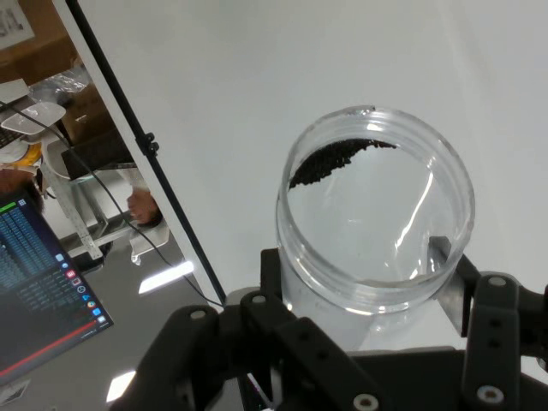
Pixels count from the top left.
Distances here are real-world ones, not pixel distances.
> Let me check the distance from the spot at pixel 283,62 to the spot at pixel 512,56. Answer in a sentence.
Measured point to point, the spot at pixel 283,62 and the spot at pixel 512,56 are 44.2 cm apart.
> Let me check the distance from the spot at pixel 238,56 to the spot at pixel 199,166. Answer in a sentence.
Measured point to point, the spot at pixel 238,56 and the spot at pixel 199,166 are 25.2 cm apart.
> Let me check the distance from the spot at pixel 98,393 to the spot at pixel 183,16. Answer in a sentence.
Measured point to point, the spot at pixel 98,393 and the spot at pixel 183,16 are 317.7 cm apart.
